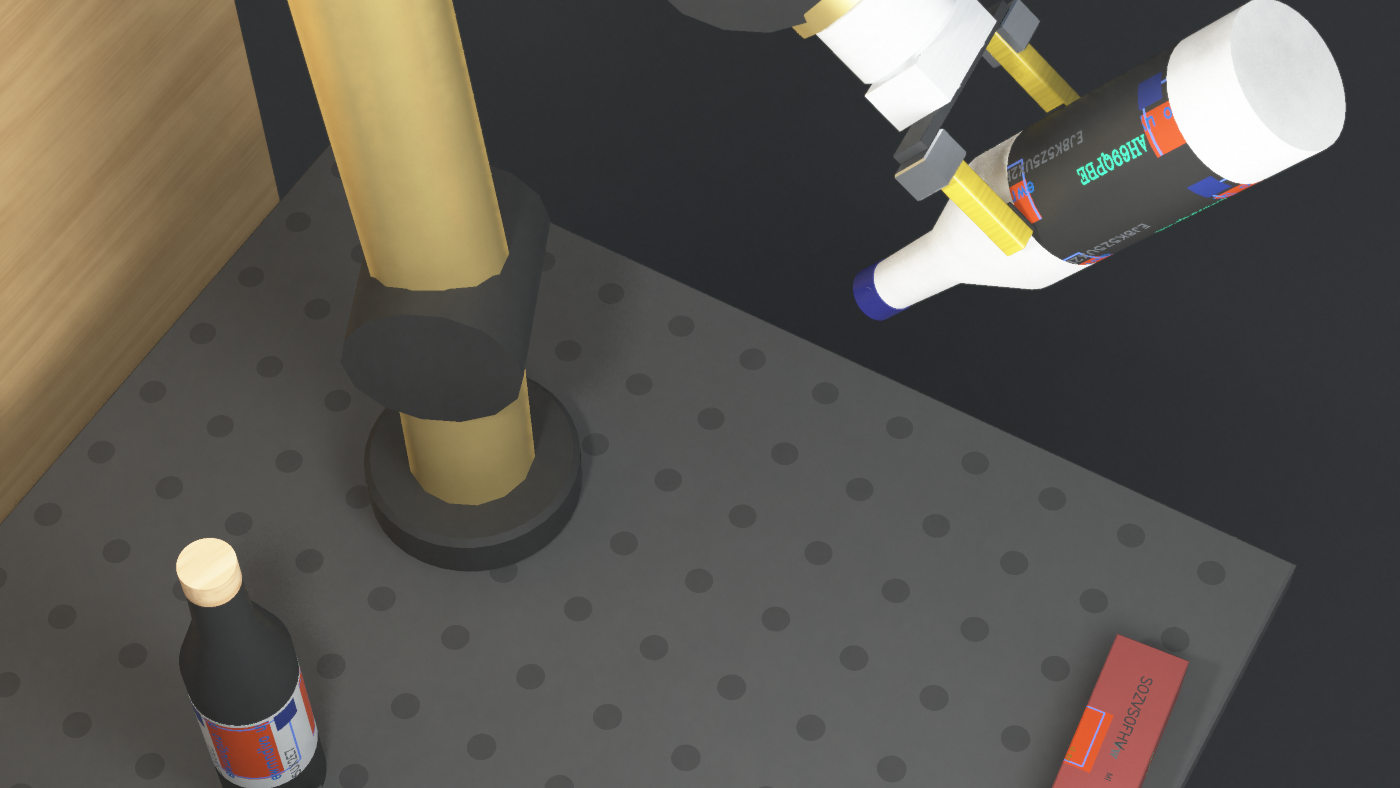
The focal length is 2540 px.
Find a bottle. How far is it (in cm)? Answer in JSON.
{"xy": [244, 678], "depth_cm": 131.6}
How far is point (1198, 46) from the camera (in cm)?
116.8
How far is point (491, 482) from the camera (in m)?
1.50
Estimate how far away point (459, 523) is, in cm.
150.8
